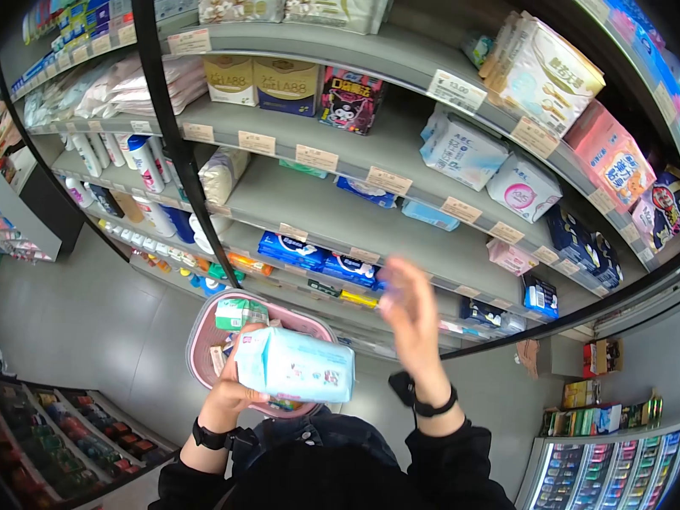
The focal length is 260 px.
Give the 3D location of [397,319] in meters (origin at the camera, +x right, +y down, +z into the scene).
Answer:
(0.061, 0.068, 0.266)

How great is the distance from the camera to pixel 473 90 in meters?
0.185

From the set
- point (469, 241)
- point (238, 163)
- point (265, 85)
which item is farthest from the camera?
point (469, 241)

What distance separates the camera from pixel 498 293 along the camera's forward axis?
1.686 ft

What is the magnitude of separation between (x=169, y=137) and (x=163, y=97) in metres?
0.069

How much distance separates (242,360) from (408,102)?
49.9 centimetres

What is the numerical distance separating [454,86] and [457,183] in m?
0.177

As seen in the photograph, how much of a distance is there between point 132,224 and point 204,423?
2.604 ft

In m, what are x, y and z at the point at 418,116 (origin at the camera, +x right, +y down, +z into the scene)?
(0.143, -0.254, 0.416)

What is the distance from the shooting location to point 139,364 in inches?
42.92

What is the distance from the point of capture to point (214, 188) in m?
0.437

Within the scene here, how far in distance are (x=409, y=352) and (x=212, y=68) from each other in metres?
0.477

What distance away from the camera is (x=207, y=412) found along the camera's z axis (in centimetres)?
27.9

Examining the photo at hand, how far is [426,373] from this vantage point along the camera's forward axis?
0.279 meters

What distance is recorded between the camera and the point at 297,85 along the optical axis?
0.977ft

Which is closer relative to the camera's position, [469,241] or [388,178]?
[388,178]

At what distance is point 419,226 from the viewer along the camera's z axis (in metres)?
0.557

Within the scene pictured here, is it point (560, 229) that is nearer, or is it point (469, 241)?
point (560, 229)

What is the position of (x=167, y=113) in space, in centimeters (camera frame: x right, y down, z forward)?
(-23.7, -20.0, 26.4)

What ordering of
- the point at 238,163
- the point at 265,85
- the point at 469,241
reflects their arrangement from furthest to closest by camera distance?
the point at 469,241, the point at 238,163, the point at 265,85

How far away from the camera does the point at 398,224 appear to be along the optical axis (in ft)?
1.815

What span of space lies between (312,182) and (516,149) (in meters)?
0.413
